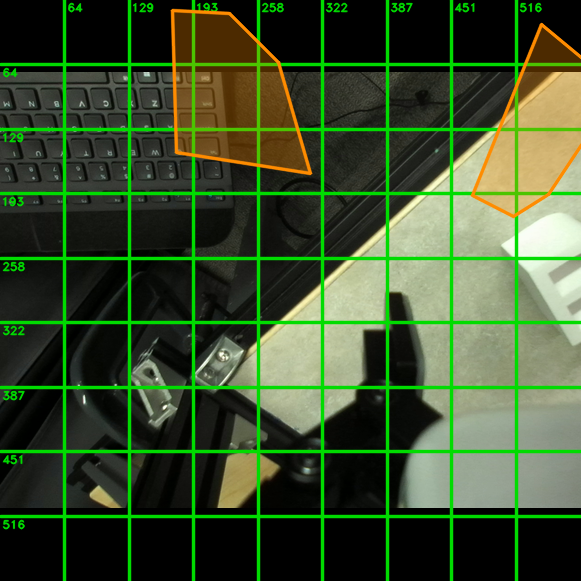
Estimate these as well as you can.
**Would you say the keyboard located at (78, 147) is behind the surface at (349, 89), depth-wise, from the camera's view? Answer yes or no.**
no

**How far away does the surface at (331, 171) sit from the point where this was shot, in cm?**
122.1 cm

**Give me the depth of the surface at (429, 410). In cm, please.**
9.9 cm

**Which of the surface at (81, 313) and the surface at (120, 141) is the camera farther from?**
the surface at (81, 313)

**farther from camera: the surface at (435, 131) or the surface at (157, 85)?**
the surface at (157, 85)

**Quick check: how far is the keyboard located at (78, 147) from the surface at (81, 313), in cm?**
29.5 cm

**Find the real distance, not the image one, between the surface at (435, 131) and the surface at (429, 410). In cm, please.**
20.3 cm

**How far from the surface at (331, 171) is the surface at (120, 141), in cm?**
82.6 cm

